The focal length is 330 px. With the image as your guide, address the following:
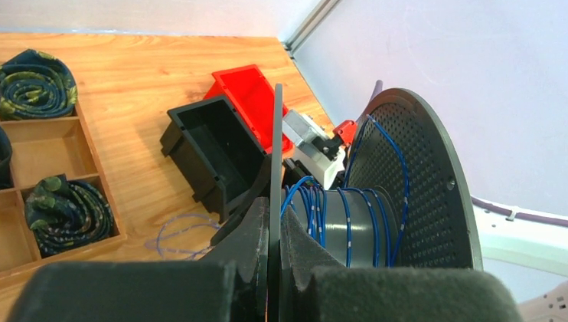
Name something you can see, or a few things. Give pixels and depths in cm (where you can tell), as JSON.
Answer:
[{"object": "black bin", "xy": [207, 143]}, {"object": "spool", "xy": [412, 186], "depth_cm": 14.8}, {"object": "red bin", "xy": [247, 95], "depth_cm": 69.0}, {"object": "cables", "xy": [316, 207]}]

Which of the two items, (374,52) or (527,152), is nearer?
(527,152)

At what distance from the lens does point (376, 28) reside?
827 mm

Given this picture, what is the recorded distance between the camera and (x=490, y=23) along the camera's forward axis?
681 mm

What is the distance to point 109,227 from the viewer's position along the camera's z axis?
1.272 ft

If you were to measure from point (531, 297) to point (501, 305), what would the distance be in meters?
0.947

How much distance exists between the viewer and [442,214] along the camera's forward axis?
4.84 inches

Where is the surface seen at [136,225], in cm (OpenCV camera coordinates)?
(-20.4, 9.0, 44.9)

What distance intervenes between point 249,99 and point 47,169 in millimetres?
388

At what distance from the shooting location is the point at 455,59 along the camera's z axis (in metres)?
0.736

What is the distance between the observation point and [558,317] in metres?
0.404

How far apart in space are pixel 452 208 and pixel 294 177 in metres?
0.229

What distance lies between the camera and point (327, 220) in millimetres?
164

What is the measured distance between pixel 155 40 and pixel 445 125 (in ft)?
2.175

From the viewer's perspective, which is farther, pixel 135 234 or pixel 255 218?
pixel 135 234

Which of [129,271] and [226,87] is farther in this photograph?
[226,87]

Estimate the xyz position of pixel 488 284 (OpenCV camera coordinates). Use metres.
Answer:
(0.021, 0.013, 0.034)

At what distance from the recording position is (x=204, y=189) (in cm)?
50.0
